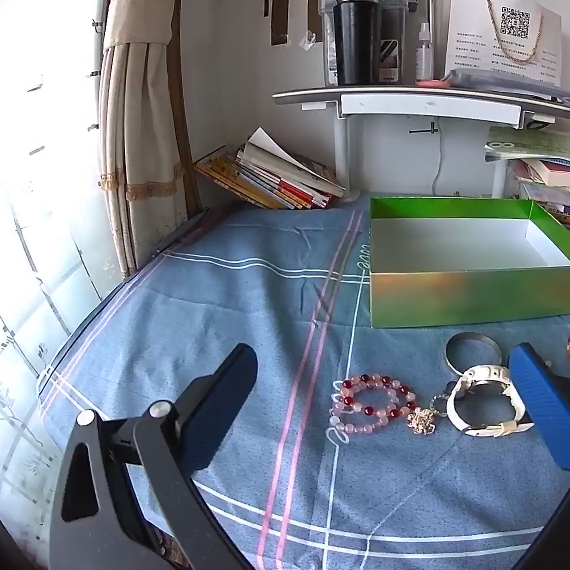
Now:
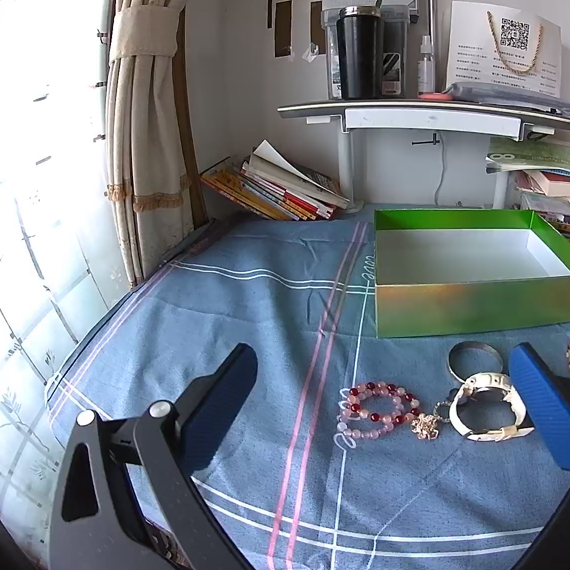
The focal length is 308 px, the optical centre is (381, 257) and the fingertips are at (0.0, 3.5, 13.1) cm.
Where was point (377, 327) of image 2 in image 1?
[372, 317]
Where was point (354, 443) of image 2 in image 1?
[347, 438]
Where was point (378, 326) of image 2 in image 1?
[372, 316]
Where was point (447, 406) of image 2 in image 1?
[444, 400]
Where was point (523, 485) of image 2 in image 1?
[522, 483]
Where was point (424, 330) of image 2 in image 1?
[420, 321]
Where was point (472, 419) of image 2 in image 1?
[470, 414]
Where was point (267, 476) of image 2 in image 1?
[257, 472]
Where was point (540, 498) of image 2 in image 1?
[540, 496]
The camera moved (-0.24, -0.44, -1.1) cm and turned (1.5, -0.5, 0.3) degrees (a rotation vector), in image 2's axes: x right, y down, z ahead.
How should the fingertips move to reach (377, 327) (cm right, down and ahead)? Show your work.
In image 1: (372, 317)
Lens distortion: small
Corrected for the turn = (372, 317) rotated by (-1.5, 0.5, -0.3) degrees = (375, 325)
Disparity in x = 375 - 377 = -2 px, too small to triangulate
Estimated depth ≈ 32.8 cm
Right of the camera = (x - centre x) × depth / focal length = (377 - 381) × 32.8 / 308 = -0.4 cm
Down from the camera = (y - centre y) × depth / focal length = (327 - 257) × 32.8 / 308 = 7.5 cm
Offset = (right, down, depth) - fingertips = (-0.4, 7.5, 32.8) - (0.0, 3.5, 13.1) = (-0.4, 4.0, 19.7) cm
Is that point where the fingertips would close? no
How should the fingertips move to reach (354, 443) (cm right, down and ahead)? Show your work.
In image 1: (347, 438)
Lens distortion: too large to triangulate
Estimated depth ≈ 22.3 cm
Right of the camera ≈ -2.3 cm
Down from the camera ≈ 15.6 cm
Offset = (right, down, depth) - fingertips = (-2.3, 15.6, 22.3) - (0.0, 3.5, 13.1) = (-2.3, 12.1, 9.2) cm
Is that point where the fingertips would close? no
